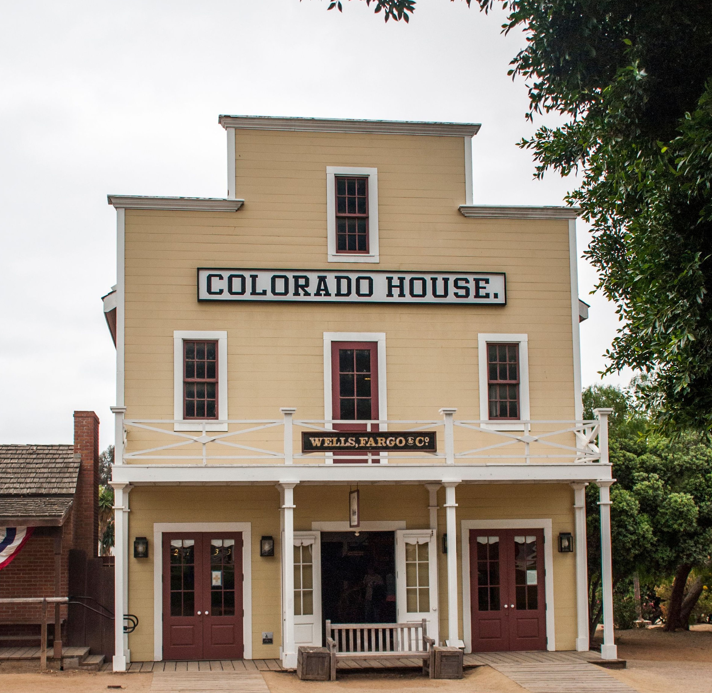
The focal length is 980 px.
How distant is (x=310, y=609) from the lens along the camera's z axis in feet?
56.2

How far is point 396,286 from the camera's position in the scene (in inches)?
716

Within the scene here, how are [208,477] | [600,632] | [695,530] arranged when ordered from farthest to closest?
[600,632], [695,530], [208,477]

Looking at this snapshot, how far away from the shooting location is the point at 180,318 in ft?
57.5

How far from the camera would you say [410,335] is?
1812 centimetres

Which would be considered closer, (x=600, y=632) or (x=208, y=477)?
(x=208, y=477)

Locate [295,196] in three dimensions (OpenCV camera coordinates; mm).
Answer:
(-1115, -2794, 18223)

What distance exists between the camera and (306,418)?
17642 millimetres

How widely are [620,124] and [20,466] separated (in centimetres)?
1287

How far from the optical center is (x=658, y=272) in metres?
11.4

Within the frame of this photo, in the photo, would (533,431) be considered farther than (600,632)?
No

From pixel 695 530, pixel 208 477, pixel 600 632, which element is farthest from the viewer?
pixel 600 632

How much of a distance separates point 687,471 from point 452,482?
778 centimetres

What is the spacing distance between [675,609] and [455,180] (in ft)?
41.2

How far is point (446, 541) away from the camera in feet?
58.3

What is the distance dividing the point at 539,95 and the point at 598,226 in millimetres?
4272

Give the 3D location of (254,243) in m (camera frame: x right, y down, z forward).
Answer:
(-1.85, -1.89, 18.01)

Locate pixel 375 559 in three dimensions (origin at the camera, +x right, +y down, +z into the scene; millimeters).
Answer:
(344, 3855, 17763)

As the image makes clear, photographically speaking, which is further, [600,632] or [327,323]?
[600,632]

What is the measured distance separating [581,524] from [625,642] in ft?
18.4

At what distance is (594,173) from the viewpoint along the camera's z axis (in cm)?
1479

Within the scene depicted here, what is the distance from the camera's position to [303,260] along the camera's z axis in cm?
1807

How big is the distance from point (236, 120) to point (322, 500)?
7.17 meters
